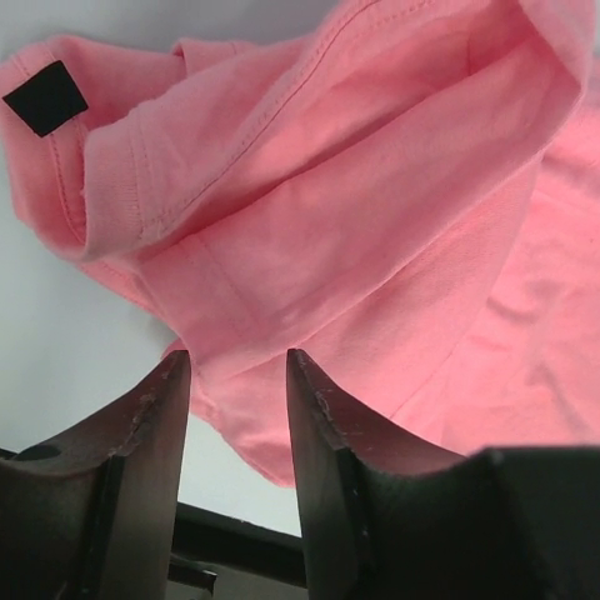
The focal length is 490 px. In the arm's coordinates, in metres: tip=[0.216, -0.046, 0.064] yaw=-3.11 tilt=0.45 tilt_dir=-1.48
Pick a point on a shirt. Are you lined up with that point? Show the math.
Shirt: at (375, 211)
Spot straight below the gripper: (231, 347)
Gap right in the picture ≈ 0.043 m
Gap up in the picture ≈ 0.040 m
Picture right, in the arm's axes = (cos(yaw), sin(yaw)) = (cos(-3.11), sin(-3.11)) = (-1.000, -0.032)
Picture up, in the arm's axes = (-sin(yaw), cos(yaw)) = (0.032, -1.000)
Move = gap right · picture right + gap up · picture up = 0.043 · (-1.000, -0.032) + 0.040 · (0.032, -1.000) = (-0.042, -0.041) m
Target = tip + move = (0.216, -0.046) + (-0.042, -0.041) = (0.174, -0.087) m
Distance to move = √((-0.042)² + (-0.041)²) = 0.059 m
Lined up (within 0.02 m)? 0.059 ≥ 0.02, so no
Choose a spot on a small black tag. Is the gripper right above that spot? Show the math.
Small black tag: at (45, 95)
Spot straight below the gripper: (231, 347)
Gap right in the picture ≈ -0.054 m
Gap up in the picture ≈ 0.073 m
Picture right, in the arm's axes = (cos(yaw), sin(yaw)) = (cos(-3.11), sin(-3.11)) = (-1.000, -0.032)
Picture up, in the arm's axes = (-sin(yaw), cos(yaw)) = (0.032, -1.000)
Move = gap right · picture right + gap up · picture up = -0.054 · (-1.000, -0.032) + 0.073 · (0.032, -1.000) = (0.056, -0.071) m
Target = tip + move = (0.216, -0.046) + (0.056, -0.071) = (0.272, -0.117) m
Distance to move = √(0.056² + (-0.071)²) = 0.090 m
Lined up (within 0.02 m)? 0.090 ≥ 0.02, so no
